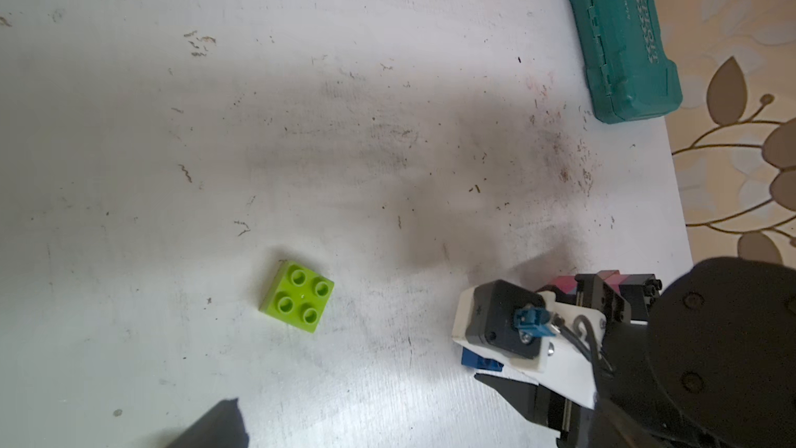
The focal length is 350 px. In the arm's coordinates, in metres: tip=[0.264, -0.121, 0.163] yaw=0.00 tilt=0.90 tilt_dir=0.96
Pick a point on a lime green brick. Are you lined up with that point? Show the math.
Lime green brick: pixel (301, 290)
Going straight down, the gripper lands at: (272, 357)
Error right in the image ≈ 0.008 m
Error up in the image ≈ 0.037 m
Image right, in the arm's axes = (cos(yaw), sin(yaw)) = (cos(0.00), sin(0.00)) = (1.000, 0.000)
Image up, in the arm's axes = (-sin(yaw), cos(yaw)) = (0.000, 1.000)
Move = error right × image right + error up × image up = 0.008 × (1.000, 0.000) + 0.037 × (0.000, 1.000) = (0.008, 0.037) m
Goal = tip + move = (0.264, -0.121) + (0.008, 0.037) = (0.272, -0.084) m
Distance to move = √(0.008² + 0.037²) = 0.038 m
Lined up (within 0.02 m)? 0.038 ≥ 0.02, so no
